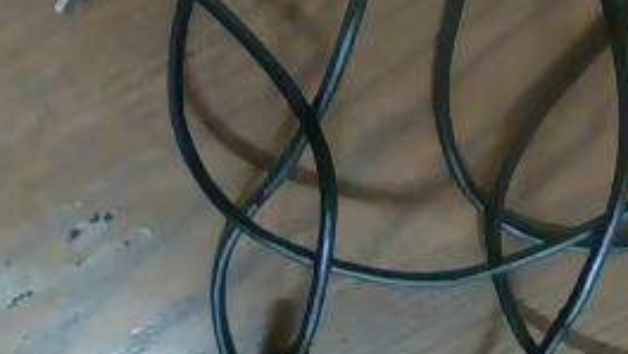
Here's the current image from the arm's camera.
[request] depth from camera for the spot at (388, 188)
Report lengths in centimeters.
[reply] 25.5
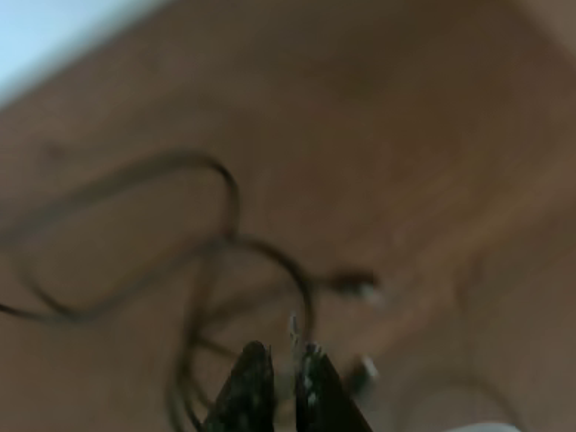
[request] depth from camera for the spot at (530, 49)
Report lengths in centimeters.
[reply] 36.0
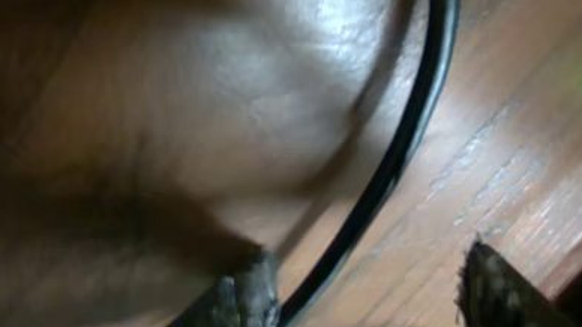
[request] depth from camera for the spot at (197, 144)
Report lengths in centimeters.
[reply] 7.3
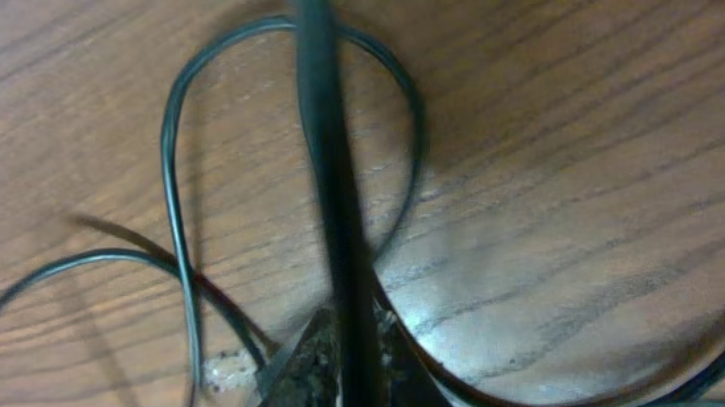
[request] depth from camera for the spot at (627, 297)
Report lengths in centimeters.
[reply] 13.6
